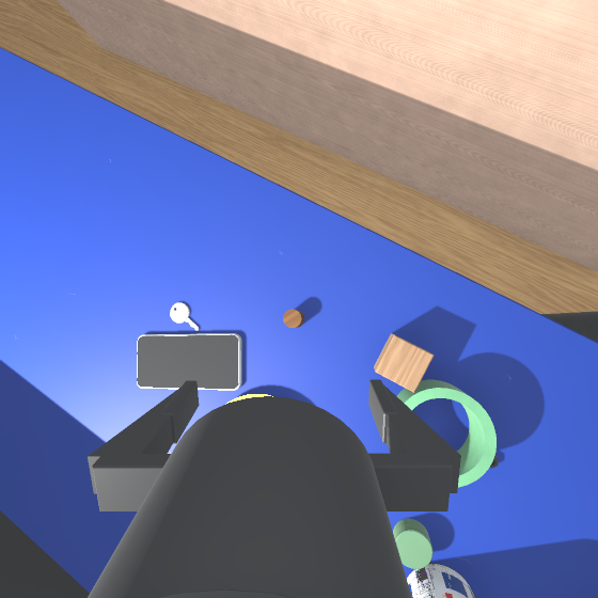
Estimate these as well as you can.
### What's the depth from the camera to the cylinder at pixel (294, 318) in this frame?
The picture puts the cylinder at pixel (294, 318) at a depth of 15.3 inches.

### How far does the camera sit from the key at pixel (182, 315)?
The key at pixel (182, 315) lies at roughly 17.2 inches from the camera.

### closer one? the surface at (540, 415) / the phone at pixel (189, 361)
The nearer to the camera, of the surface at (540, 415) and the phone at pixel (189, 361), is the surface at (540, 415).

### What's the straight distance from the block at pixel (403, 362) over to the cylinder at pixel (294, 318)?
The straight-line distance between the block at pixel (403, 362) and the cylinder at pixel (294, 318) is 5.1 inches.

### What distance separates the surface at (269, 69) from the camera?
The distance between the lens and the surface at (269, 69) is 33.2 inches.

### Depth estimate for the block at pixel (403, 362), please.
The block at pixel (403, 362) lies at roughly 13.4 inches from the camera.

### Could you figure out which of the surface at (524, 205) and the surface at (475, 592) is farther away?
Checking the surface at (524, 205) against the surface at (475, 592), the farther from the camera turns out to be the surface at (524, 205).

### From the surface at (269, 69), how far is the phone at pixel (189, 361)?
Straight-line distance, the surface at (269, 69) to the phone at pixel (189, 361): 31.2 inches.

